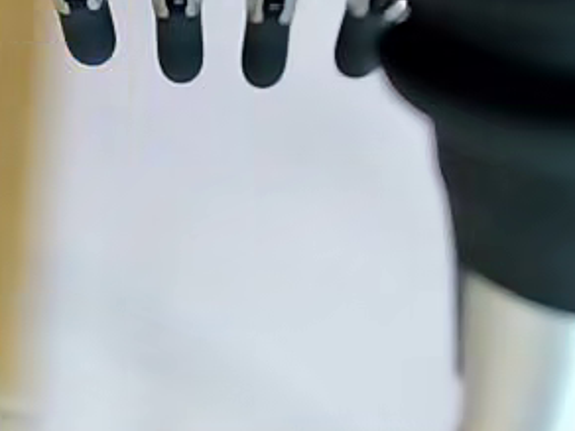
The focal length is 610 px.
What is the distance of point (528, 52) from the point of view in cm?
5.2

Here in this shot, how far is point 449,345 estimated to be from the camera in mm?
438

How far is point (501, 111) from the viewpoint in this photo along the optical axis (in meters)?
0.06

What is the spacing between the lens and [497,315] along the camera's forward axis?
7.0 centimetres

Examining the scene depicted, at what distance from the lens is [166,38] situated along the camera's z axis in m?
0.17

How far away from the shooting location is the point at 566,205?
0.06m

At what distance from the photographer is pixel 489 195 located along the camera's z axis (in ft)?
0.21

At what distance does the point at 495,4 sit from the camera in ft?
0.16
